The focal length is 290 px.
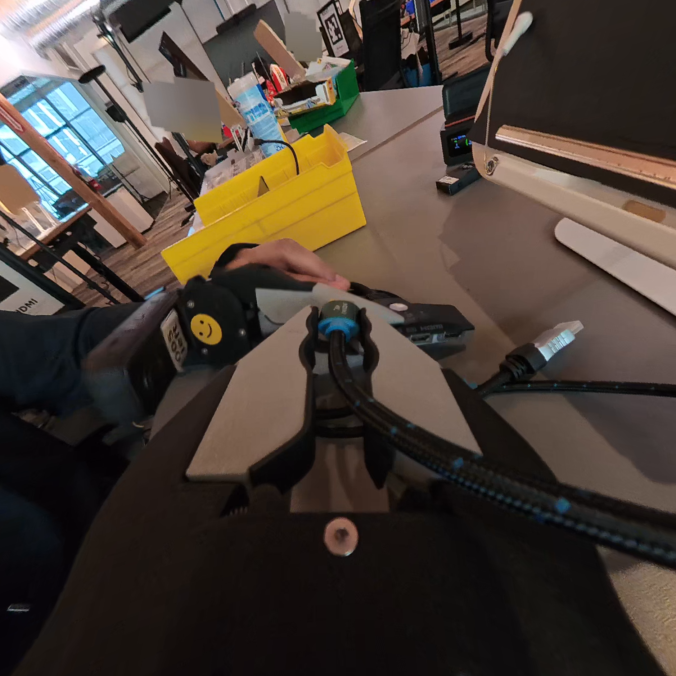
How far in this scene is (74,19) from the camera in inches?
163.82

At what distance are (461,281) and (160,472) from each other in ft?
0.900

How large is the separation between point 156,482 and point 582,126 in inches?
9.65

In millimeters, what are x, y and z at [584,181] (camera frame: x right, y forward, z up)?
(131, 153, 83)

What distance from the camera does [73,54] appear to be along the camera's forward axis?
4.664 m

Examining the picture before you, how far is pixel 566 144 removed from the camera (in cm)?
16.5

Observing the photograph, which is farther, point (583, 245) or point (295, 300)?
point (583, 245)

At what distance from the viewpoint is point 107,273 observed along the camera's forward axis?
2.563m

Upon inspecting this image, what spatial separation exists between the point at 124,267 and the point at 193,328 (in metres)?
5.072

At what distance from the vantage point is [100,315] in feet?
1.195

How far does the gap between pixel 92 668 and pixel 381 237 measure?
399 millimetres

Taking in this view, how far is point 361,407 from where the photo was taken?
0.081m

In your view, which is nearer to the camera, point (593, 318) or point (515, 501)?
point (515, 501)

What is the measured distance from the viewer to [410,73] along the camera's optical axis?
3.183m

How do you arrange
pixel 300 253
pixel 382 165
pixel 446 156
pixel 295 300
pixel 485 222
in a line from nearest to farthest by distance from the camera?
pixel 295 300, pixel 300 253, pixel 485 222, pixel 446 156, pixel 382 165

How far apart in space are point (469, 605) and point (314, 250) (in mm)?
433

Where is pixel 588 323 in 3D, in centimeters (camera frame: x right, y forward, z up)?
(17.3, 19.9, 1.0)

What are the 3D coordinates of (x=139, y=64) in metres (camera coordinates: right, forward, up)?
(-3.220, 4.715, 4.438)

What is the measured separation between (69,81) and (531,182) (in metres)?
7.439

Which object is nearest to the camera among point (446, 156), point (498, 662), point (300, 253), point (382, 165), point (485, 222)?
point (498, 662)

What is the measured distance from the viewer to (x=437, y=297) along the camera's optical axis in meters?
0.274

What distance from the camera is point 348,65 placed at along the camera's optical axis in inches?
40.04

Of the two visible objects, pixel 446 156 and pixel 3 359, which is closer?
pixel 3 359
